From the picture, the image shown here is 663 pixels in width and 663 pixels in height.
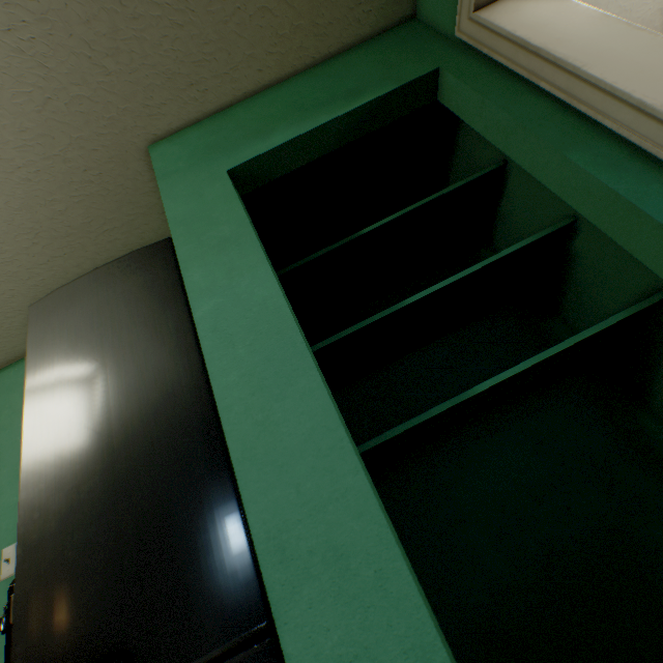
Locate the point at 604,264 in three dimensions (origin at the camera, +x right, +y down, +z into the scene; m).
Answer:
(0.95, -0.23, 1.16)

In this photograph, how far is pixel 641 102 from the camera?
2.70 feet

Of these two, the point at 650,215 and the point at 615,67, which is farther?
the point at 615,67

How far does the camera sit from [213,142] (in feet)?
4.41

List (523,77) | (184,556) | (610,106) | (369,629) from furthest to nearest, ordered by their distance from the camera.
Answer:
(523,77) → (610,106) → (184,556) → (369,629)

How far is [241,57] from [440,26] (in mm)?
814

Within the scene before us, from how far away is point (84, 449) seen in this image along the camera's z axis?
917 millimetres

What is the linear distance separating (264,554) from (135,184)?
1612 mm

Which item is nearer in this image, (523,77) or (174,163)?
(523,77)

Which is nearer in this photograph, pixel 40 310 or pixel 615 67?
pixel 615 67

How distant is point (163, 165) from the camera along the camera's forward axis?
1.34 meters

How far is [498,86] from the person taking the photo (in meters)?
1.14

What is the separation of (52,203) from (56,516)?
1301mm

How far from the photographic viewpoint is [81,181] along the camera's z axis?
1.43 metres

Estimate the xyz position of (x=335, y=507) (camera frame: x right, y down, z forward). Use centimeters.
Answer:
(1, 36, 67)

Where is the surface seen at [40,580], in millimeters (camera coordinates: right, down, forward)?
(-695, 596, 793)

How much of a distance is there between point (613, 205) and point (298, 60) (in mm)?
1312

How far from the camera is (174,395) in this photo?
0.94 metres

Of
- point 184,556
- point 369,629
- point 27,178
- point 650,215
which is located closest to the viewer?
point 369,629

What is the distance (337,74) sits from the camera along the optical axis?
1384mm

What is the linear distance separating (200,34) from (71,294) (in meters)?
1.06

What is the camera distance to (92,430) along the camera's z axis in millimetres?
937

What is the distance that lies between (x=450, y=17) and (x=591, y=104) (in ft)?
2.37
